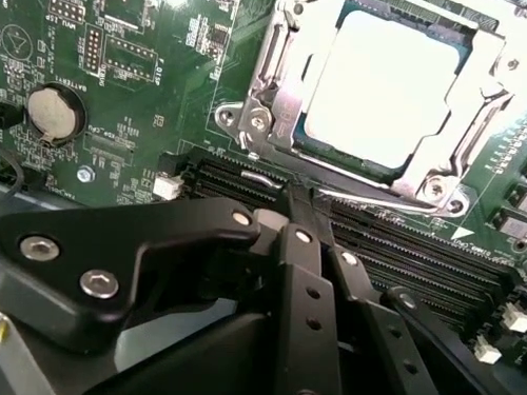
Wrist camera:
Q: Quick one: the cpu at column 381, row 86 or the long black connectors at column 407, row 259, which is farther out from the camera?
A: The long black connectors is further away.
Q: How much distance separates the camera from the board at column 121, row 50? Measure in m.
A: I'd say 0.15m.
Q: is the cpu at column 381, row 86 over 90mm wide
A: No
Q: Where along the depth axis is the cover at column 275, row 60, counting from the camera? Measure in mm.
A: Approximately 140mm.
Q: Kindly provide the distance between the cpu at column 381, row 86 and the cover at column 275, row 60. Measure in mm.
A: The distance is about 36mm.
